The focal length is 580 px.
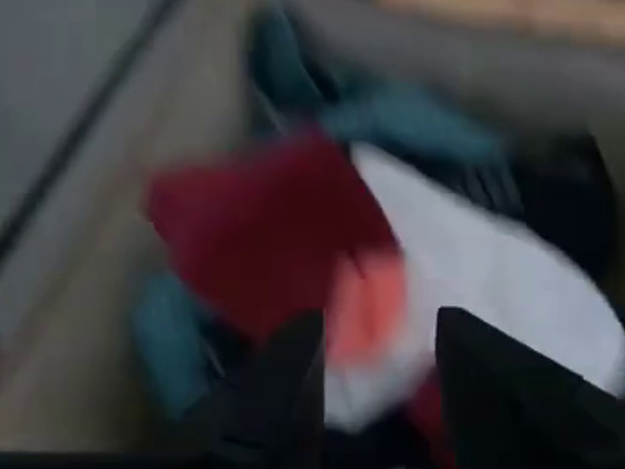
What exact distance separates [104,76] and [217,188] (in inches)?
66.06

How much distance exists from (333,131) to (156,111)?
0.099 m

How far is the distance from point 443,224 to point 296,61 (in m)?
0.158

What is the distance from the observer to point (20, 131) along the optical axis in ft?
5.641

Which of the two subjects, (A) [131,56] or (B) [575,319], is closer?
(B) [575,319]

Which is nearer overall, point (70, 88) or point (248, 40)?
point (248, 40)

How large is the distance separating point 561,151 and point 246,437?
27.3cm

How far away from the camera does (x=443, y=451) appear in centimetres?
21.9

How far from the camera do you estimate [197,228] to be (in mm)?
228

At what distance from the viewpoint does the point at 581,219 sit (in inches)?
10.55

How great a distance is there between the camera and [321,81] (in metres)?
0.356

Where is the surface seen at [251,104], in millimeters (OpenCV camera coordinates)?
(-40, -86, 386)

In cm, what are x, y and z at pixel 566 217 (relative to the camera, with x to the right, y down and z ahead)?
(12.0, -0.8, 26.9)

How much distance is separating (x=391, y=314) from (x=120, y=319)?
177 mm

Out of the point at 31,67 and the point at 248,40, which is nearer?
the point at 248,40

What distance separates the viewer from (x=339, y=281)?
0.753ft

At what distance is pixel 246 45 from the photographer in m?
0.370

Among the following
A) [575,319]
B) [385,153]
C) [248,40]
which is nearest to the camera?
[575,319]

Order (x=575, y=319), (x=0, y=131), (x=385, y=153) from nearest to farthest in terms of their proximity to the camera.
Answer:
(x=575, y=319)
(x=385, y=153)
(x=0, y=131)

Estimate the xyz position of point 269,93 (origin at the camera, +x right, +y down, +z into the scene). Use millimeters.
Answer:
(-27, -90, 371)

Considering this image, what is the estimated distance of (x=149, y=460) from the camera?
0.118 ft

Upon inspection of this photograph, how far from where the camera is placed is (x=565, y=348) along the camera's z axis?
223 millimetres

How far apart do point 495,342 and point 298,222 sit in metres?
0.146
